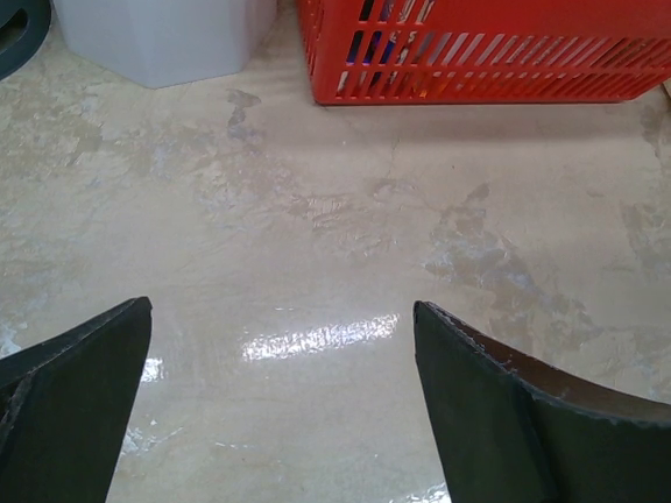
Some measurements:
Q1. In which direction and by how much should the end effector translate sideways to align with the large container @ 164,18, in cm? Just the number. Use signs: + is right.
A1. -10

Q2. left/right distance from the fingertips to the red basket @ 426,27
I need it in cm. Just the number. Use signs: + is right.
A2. 10

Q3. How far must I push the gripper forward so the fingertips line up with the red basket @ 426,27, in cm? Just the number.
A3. 27

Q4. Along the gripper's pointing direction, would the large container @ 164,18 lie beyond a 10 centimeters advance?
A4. Yes

